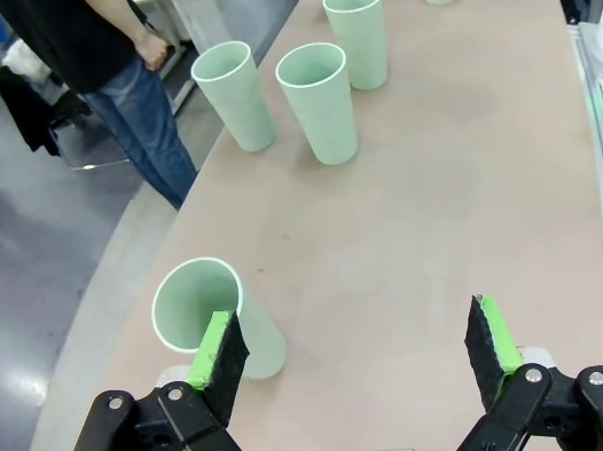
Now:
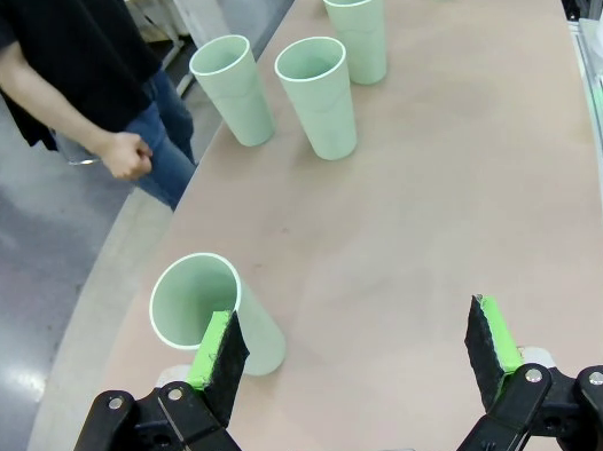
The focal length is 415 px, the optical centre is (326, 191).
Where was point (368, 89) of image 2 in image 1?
[369, 94]
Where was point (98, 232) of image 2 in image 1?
[99, 238]
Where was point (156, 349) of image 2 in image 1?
[158, 353]
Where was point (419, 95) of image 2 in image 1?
[419, 100]
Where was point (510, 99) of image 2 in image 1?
[510, 103]
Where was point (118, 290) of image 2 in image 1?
[120, 295]
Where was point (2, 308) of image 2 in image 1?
[4, 313]
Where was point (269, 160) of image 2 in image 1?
[271, 165]
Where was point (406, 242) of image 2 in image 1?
[406, 246]
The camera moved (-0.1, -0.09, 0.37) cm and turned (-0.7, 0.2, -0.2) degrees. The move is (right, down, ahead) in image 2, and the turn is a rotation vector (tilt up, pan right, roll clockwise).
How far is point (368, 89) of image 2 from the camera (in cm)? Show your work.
Match in image 1: (369, 94)
Lens distortion: small
With the camera's turn undone = (369, 94) rotated by (0.7, -0.2, 0.2) degrees = (368, 89)
Parallax in x = 368 − 368 = 0 px, too small to triangulate
Estimated depth ≈ 67.2 cm
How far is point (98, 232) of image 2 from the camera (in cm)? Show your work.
Match in image 1: (99, 238)
Lens distortion: too large to triangulate
Estimated depth ≈ 190.0 cm
